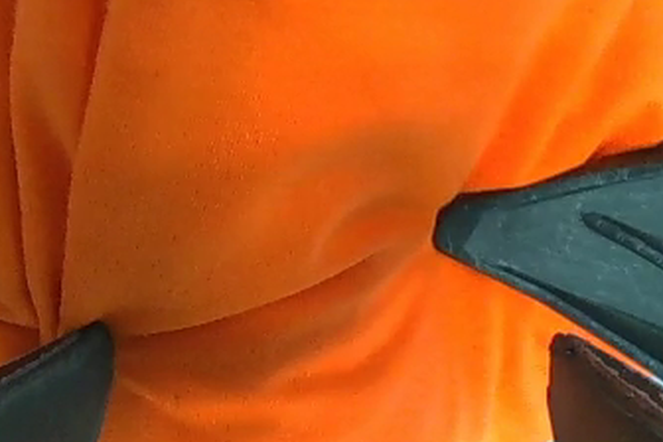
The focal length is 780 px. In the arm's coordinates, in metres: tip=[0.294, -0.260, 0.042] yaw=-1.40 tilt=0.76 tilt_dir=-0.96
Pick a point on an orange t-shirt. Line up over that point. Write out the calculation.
Orange t-shirt: at (377, 113)
Going straight down, the gripper lands at: (301, 329)
Offset right in the image ~ 0.015 m
Offset up in the image ~ 0.044 m
Image right, in the arm's axes = (cos(yaw), sin(yaw)) = (cos(-1.40), sin(-1.40)) = (0.170, -0.985)
Image up, in the arm's axes = (-sin(yaw), cos(yaw)) = (0.985, 0.170)
Move = offset right * image right + offset up * image up = 0.015 * (0.170, -0.985) + 0.044 * (0.985, 0.170) = (0.046, -0.007) m
New position = tip + move = (0.294, -0.260) + (0.046, -0.007) = (0.340, -0.267) m
Distance to move = sqrt(0.046**2 + (-0.007)**2) = 0.047 m
Lined up already (within 0.02 m)? 0.047 >= 0.02, so no
